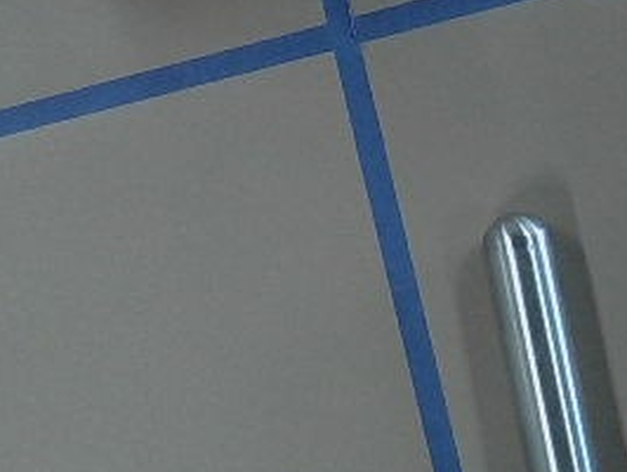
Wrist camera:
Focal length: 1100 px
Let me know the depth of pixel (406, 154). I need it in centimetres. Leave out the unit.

39.2

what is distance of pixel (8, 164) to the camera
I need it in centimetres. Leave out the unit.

40.7

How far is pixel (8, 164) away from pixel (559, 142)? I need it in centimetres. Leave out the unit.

20.0

